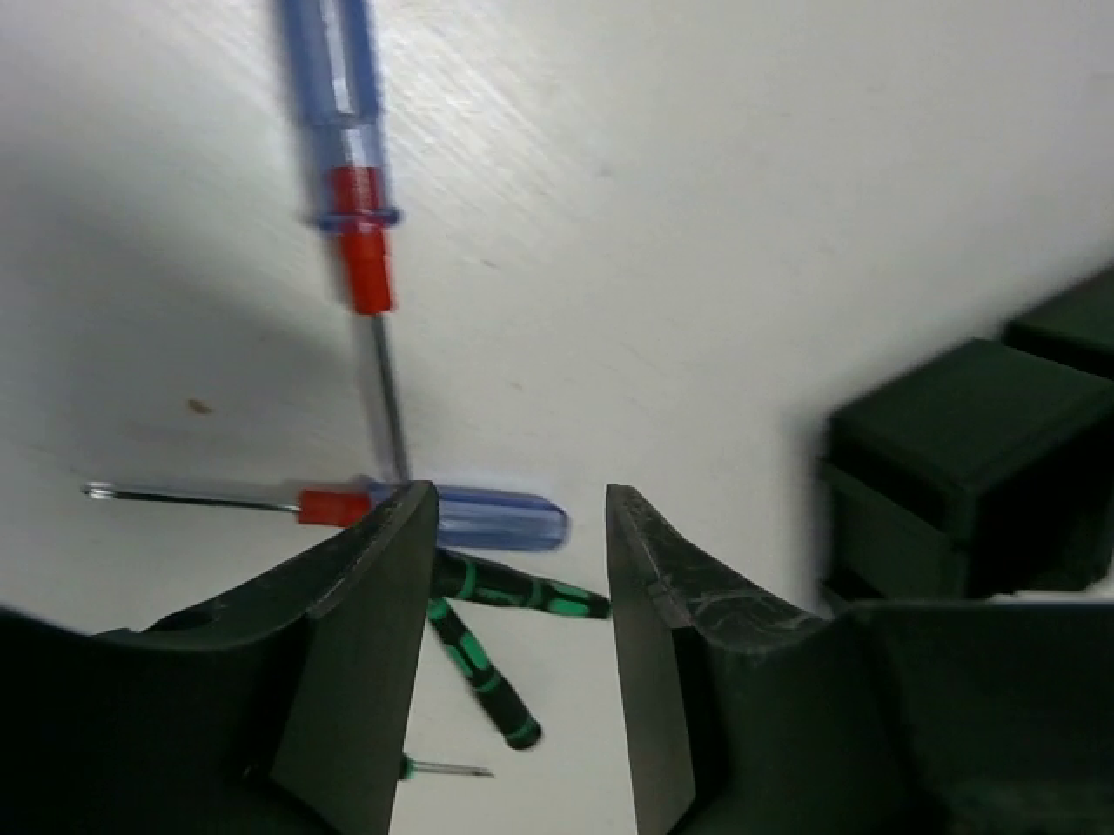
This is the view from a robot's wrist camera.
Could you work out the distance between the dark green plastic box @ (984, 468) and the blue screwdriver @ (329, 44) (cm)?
27.1 centimeters

